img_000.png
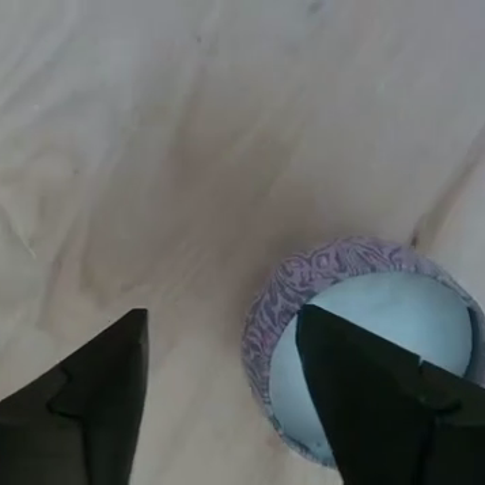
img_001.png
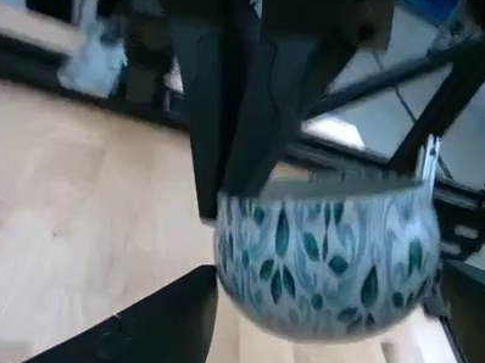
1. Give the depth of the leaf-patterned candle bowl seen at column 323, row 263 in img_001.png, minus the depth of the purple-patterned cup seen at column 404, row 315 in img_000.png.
-3.2 centimeters
